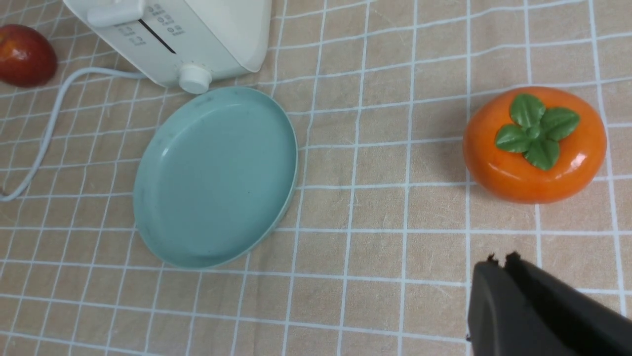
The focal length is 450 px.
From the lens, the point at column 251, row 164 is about 442 mm away.
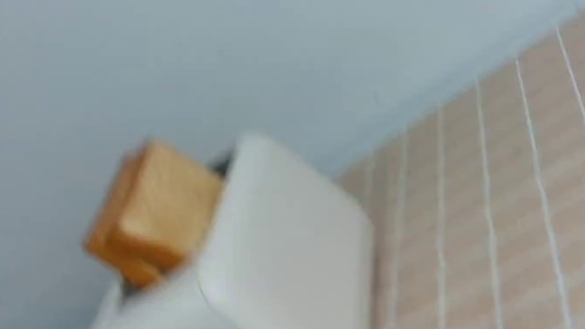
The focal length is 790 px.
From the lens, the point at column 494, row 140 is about 703 mm away.
